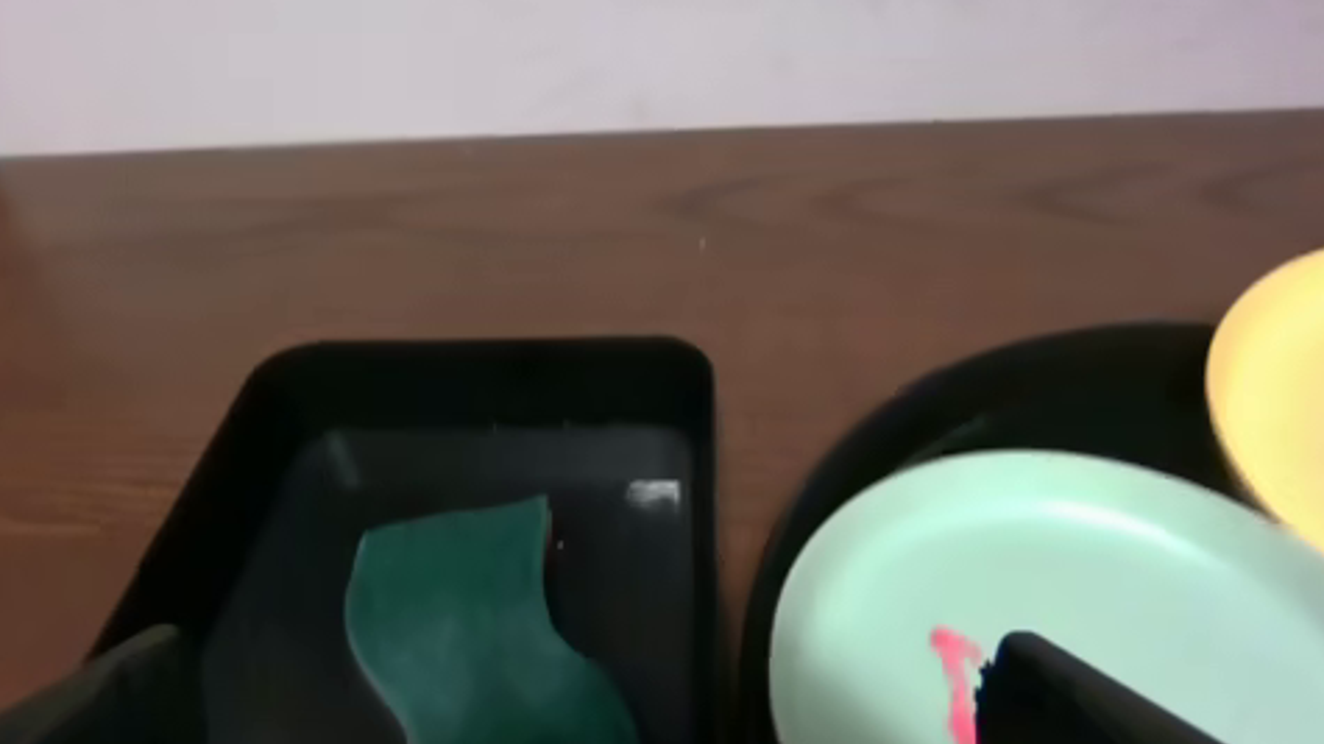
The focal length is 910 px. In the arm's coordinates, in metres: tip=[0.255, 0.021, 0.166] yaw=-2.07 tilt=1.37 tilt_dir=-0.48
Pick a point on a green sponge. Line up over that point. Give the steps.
Green sponge: at (489, 675)
Spot straight below the gripper: below the image
Offset right in the image ≈ -0.040 m
Offset up in the image ≈ 0.097 m
Image right, in the arm's axes = (cos(yaw), sin(yaw)) = (cos(-2.07), sin(-2.07)) = (-0.479, -0.878)
Image up, in the arm's axes = (-sin(yaw), cos(yaw)) = (0.878, -0.479)
Move = offset right × image right + offset up × image up = -0.040 × (-0.479, -0.878) + 0.097 × (0.878, -0.479) = (0.104, -0.011) m
Goal = tip + move = (0.255, 0.021) + (0.104, -0.011) = (0.359, 0.010) m
Distance to move = √(0.104² + (-0.011)²) = 0.105 m
Already lined up (within 0.02 m)? 0.105 ≥ 0.02, so no
